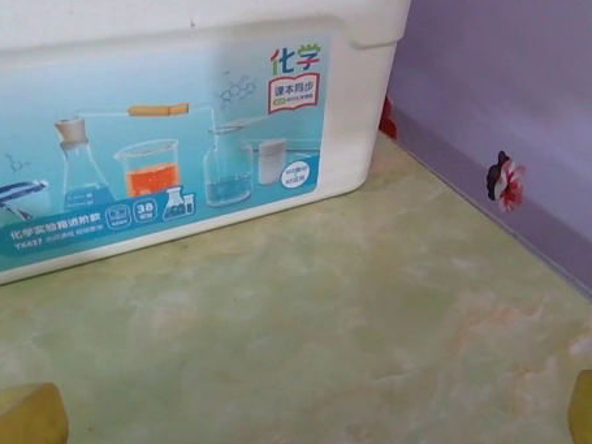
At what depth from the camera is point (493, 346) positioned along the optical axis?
0.779 feet

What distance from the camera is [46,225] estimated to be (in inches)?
9.63

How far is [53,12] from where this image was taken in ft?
0.617

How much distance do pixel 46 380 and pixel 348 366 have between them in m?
0.130

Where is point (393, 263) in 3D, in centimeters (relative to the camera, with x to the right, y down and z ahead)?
(5.5, 2.3, 28.3)

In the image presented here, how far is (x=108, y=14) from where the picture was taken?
0.197 meters

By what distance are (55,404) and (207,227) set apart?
0.200 meters

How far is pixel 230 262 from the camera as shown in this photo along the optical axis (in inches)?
11.08

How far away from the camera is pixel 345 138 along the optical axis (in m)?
0.298

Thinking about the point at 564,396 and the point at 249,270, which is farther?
the point at 249,270

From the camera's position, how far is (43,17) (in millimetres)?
188

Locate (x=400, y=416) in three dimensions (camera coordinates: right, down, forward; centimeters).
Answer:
(4.3, 7.9, 20.8)

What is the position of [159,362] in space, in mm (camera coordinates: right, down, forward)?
(-60, 62, 228)

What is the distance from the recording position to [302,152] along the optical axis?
289 mm

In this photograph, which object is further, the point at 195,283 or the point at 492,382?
the point at 195,283

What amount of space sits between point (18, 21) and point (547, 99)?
1.023 feet

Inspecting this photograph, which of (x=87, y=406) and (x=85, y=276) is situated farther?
(x=85, y=276)

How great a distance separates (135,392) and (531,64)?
0.316m

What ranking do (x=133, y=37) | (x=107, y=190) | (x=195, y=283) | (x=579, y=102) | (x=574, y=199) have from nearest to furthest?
(x=133, y=37) → (x=107, y=190) → (x=195, y=283) → (x=579, y=102) → (x=574, y=199)

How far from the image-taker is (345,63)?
0.264 m

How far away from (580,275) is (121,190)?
30.2 cm

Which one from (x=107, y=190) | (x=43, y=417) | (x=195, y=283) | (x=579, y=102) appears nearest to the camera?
(x=43, y=417)
